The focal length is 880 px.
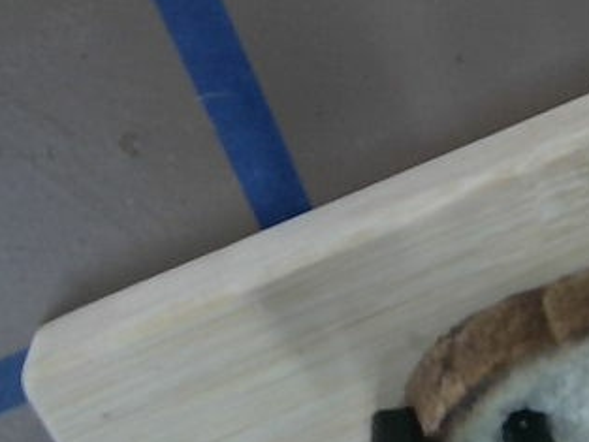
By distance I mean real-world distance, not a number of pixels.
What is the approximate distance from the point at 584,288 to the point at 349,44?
5.7 centimetres

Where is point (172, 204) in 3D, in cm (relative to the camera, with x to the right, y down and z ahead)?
(-2.1, -0.3, 15.3)

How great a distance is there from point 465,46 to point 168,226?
6.0 cm

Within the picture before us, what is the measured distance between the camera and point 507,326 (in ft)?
0.477

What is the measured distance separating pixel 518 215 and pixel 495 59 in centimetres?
2.8

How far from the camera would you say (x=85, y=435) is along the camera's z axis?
152mm

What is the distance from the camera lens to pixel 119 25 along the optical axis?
14.1 centimetres

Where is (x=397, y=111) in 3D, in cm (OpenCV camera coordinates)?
(1.8, -1.9, 15.1)

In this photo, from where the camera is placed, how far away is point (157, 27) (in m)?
0.142

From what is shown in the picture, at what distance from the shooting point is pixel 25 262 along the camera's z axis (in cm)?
15.5

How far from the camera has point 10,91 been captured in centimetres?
14.4

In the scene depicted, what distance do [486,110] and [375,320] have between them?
0.042m

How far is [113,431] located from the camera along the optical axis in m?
0.152

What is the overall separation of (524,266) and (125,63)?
74 mm

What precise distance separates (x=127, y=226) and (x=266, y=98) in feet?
0.107

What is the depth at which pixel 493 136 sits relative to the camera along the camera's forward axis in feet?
0.496

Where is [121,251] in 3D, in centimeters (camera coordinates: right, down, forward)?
(-2.9, 0.5, 15.6)

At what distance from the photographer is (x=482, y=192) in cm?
14.2
